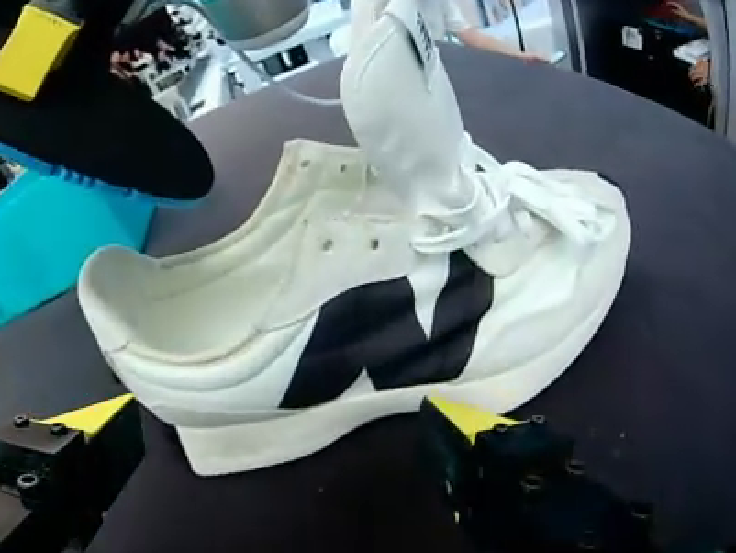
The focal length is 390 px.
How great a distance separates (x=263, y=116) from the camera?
66.7cm

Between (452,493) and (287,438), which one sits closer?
(452,493)

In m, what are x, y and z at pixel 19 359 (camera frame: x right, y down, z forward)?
(-0.377, 0.102, 0.295)

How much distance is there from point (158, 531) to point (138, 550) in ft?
0.059

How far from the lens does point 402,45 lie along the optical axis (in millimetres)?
101

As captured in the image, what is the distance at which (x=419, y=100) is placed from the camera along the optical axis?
11.4 centimetres

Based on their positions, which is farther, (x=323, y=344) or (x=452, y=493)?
(x=323, y=344)

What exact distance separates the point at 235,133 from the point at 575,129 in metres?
0.553

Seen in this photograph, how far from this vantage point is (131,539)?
0.150m

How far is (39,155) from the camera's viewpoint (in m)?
0.076

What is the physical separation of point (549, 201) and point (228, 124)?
710 mm

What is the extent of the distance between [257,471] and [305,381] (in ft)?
0.244

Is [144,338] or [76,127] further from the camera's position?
[144,338]

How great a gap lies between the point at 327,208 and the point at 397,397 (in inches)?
3.64

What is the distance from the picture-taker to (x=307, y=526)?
0.153 metres

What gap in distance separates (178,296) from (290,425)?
0.080 metres

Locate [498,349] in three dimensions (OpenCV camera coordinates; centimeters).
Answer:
(6.1, 3.3, 16.9)

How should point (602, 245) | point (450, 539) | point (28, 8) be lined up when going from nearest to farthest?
point (28, 8) < point (450, 539) < point (602, 245)

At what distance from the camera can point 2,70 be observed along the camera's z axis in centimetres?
6.8

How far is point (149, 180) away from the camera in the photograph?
0.351ft

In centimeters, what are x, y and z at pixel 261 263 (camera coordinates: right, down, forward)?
(-5.2, -0.6, 18.5)

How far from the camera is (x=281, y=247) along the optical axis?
0.609 feet

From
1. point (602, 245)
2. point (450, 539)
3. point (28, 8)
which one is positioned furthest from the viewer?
point (602, 245)
